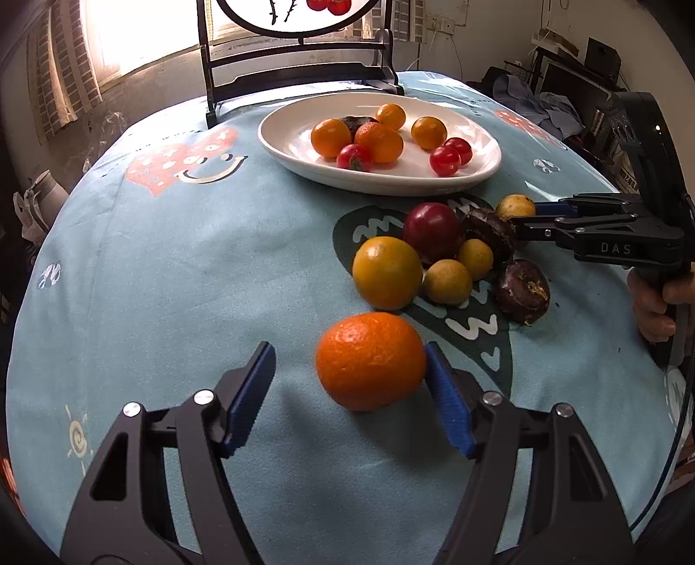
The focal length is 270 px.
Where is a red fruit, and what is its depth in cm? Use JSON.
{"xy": [433, 226], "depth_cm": 15.1}
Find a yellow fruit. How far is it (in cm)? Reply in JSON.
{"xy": [387, 267], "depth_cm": 12.9}
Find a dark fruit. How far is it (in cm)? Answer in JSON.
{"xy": [522, 291], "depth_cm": 13.7}
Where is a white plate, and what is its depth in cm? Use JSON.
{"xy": [286, 128], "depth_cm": 26.7}
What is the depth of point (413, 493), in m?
0.089
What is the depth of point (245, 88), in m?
0.365
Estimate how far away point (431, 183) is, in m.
0.170
